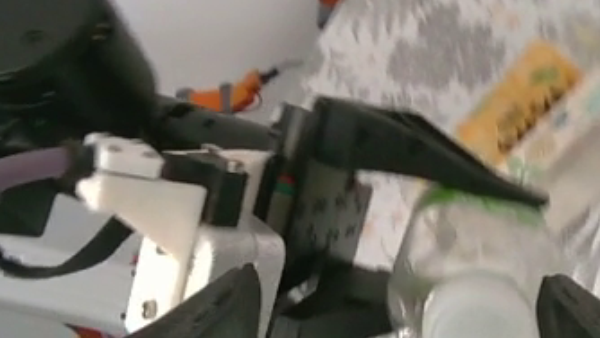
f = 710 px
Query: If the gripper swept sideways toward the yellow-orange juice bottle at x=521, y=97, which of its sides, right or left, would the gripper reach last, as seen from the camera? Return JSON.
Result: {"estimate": "right"}
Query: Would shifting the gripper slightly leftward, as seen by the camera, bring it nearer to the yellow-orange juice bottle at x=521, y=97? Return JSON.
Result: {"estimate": "no"}
